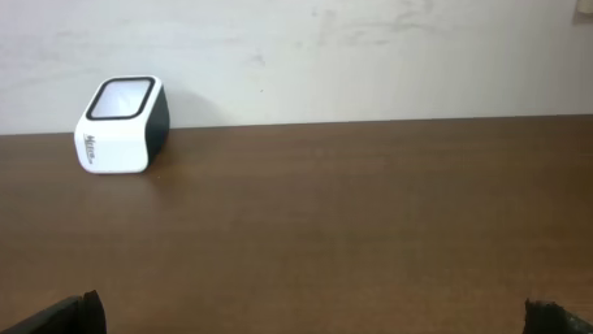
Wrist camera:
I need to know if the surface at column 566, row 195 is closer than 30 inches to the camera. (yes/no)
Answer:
Yes.
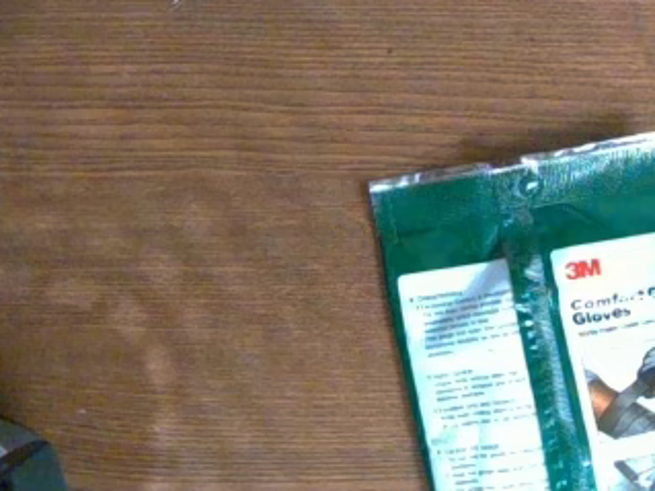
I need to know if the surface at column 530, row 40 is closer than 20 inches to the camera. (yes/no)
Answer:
Yes.
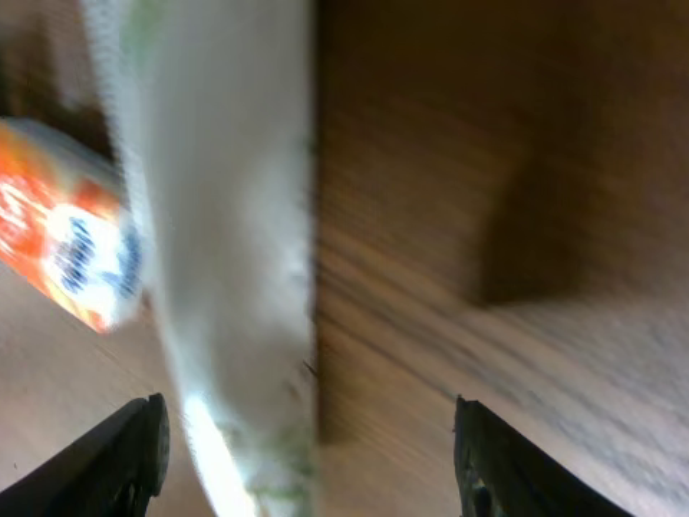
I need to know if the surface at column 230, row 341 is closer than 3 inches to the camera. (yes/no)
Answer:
No.
